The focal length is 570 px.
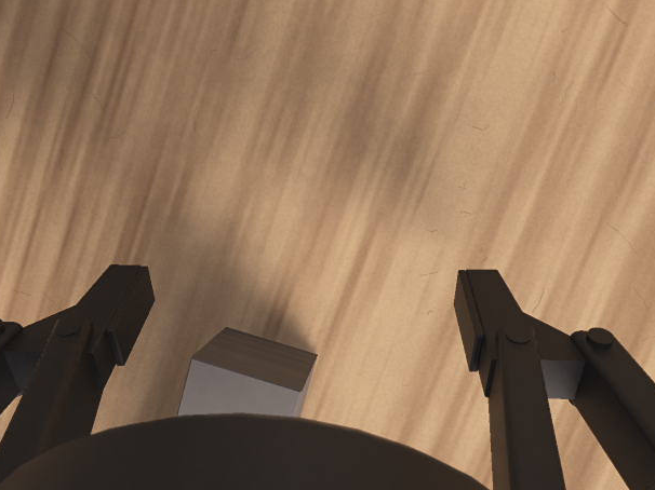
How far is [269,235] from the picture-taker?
0.502 ft

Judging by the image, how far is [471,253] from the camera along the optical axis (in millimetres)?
148

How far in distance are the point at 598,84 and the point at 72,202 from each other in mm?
141

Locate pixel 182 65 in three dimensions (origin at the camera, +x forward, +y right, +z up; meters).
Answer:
(0.151, -0.038, 0.048)

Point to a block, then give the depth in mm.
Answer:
(246, 377), 128 mm

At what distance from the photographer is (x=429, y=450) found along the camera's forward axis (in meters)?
0.15

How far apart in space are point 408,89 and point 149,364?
10.3 cm

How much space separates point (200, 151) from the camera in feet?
0.50

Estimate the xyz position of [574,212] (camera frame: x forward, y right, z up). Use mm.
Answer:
(144, 63, 8)

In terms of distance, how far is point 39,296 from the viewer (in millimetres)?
162

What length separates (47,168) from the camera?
15.8 centimetres

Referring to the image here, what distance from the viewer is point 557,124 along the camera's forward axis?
0.465 ft

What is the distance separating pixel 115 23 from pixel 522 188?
115 millimetres

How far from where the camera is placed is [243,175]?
0.499ft
